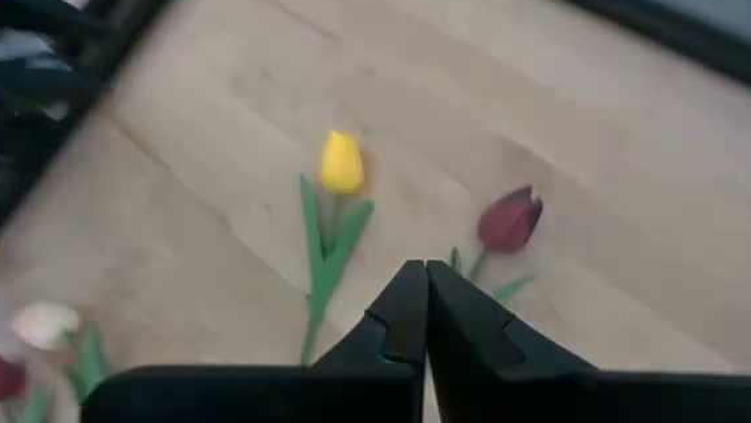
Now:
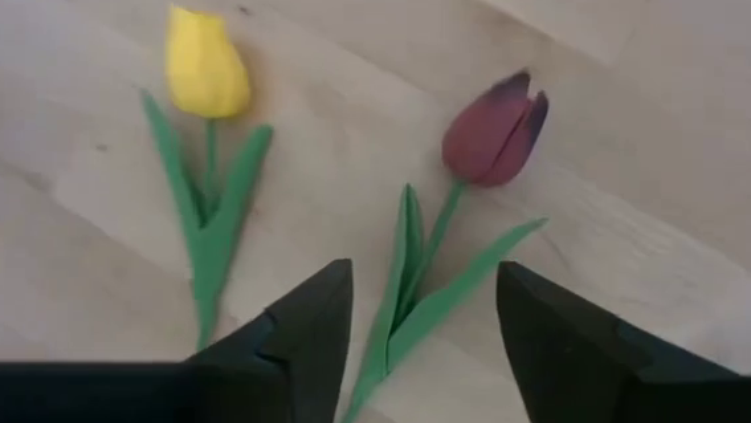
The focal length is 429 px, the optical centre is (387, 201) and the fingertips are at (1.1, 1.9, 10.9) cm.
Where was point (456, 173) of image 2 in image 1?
[484, 243]
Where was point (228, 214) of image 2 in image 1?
[340, 253]
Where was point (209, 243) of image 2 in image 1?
[325, 271]
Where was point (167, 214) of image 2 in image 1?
[300, 251]
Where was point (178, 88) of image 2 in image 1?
[327, 175]
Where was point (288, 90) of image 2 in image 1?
[385, 182]
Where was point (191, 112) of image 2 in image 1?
[331, 190]
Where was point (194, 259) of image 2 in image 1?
[313, 281]
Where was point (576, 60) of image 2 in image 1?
[566, 180]
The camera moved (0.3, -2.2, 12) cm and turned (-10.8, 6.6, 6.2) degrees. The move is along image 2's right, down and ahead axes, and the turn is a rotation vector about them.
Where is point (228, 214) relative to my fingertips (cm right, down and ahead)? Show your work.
Same point in image 1: (340, 253)
Lens distortion: small
With the camera's turn undone = (340, 253) rotated by (10.8, -6.6, -6.2) degrees = (291, 180)
Shift in x = 291 - 228 = 63 px
Pixels from centre = 291 - 387 = -96 px
Depth = (focal length * move right - pixels from centre * move ahead) / shift = (429 * 0.3 - (-96) * 12) / 63 = (128.7 - (-1152)) / 63 = 1280.7 / 63 = 20.3 cm
Right of the camera = (x - centre x) * depth / focal length = (228 - 387) * 20.3 / 429 = -7.5 cm
Down from the camera = (y - centre y) * depth / focal length = (214 - 201) * 20.3 / 429 = 0.6 cm
From the fingertips = (right, down, depth) - fingertips = (-7.5, 0.6, 20.3) - (1.1, 1.9, 10.9) = (-8.6, -1.3, 9.4) cm
Would closing now pinch that exact spot? no
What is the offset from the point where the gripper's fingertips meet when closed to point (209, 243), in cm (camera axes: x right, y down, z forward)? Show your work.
Same point in image 1: (325, 271)
Lens distortion: small
With the camera's turn undone = (325, 271) rotated by (10.8, -6.6, -6.2) degrees = (278, 199)
Shift in x = 278 - 209 = 69 px
Pixels from centre = 278 - 387 = -109 px
Depth = (focal length * move right - pixels from centre * move ahead) / shift = (429 * 0.3 - (-109) * 12) / 69 = (128.7 - (-1308)) / 69 = 1436.7 / 69 = 20.8 cm
Right of the camera = (x - centre x) * depth / focal length = (209 - 387) * 20.8 / 429 = -8.6 cm
Down from the camera = (y - centre y) * depth / focal length = (243 - 201) * 20.8 / 429 = 2.0 cm
From the fingertips = (right, down, depth) - fingertips = (-8.6, 2.0, 20.8) - (1.1, 1.9, 10.9) = (-9.7, 0.1, 9.9) cm
Would closing now pinch that exact spot? no
